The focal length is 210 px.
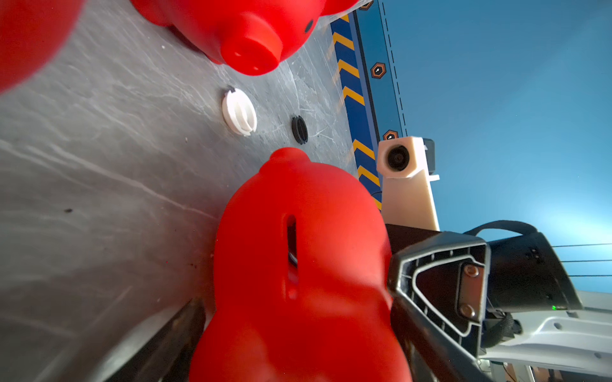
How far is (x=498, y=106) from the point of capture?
22.18 inches

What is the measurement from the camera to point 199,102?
5.80 inches

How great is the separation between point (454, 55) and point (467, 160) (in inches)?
10.82

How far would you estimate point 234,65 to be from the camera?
0.124m

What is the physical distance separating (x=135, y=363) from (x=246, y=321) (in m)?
0.033

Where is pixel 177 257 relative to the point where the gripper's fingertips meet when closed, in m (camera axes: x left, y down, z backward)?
(0.067, -0.015, -0.022)

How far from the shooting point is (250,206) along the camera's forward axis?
95mm

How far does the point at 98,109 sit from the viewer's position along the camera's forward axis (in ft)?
0.313

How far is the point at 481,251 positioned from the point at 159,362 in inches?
6.49

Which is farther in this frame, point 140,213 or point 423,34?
point 423,34

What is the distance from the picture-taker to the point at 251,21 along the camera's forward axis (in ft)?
0.342

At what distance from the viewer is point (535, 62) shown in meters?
0.526

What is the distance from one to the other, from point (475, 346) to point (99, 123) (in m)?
0.216

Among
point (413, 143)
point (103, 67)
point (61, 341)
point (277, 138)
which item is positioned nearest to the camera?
point (61, 341)

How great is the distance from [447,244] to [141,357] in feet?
0.463

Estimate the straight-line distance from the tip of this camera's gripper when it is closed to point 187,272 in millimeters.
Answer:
69

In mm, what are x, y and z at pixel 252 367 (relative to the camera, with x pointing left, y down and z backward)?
(16, 56, -72)

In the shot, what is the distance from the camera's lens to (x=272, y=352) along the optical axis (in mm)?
75

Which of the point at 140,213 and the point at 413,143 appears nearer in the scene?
the point at 140,213

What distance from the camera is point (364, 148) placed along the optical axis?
0.703 meters

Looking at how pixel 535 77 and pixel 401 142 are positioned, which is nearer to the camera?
pixel 401 142

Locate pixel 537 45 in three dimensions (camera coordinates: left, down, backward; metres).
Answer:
(-0.582, -0.326, -0.521)

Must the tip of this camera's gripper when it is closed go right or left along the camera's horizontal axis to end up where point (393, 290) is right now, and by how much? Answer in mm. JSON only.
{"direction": "right", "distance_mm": 41}

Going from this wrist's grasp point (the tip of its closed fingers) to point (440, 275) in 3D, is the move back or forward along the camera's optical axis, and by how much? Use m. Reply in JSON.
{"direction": "forward", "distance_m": 0.038}

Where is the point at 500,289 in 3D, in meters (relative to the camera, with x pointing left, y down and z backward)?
(-0.167, 0.079, -0.177)

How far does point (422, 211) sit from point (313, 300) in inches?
5.47

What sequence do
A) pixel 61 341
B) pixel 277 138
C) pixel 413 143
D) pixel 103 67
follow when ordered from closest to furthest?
pixel 61 341 < pixel 103 67 < pixel 413 143 < pixel 277 138
